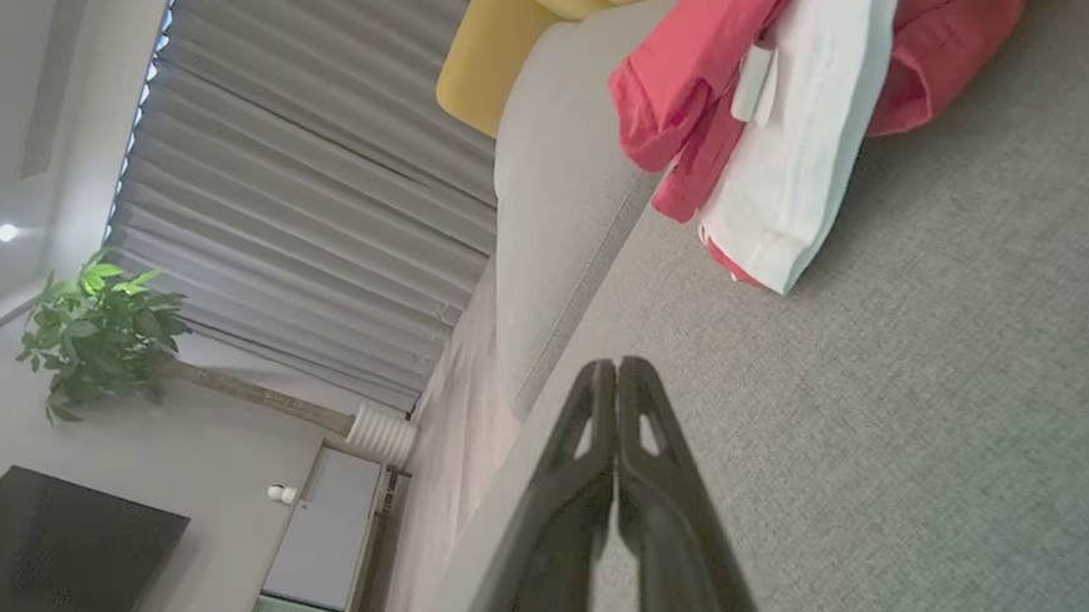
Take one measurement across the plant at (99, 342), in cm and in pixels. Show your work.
Physical span: about 79.8 cm
Opposite edges: (74, 421), (124, 270)
Span in the image = sqrt((124 - 74)^2 + (421 - 270)^2) = 159 px
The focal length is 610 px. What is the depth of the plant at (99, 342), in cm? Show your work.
Distance = focal length * physical span / span in the image = 610 * 79.8 / 159 = 306.2 cm
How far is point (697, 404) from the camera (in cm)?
25.0
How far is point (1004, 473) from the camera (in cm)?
14.0
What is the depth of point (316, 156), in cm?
356.9
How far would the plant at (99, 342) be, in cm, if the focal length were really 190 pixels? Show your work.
Distance = focal length * physical span / span in the image = 190 * 79.8 / 159 = 95.4 cm
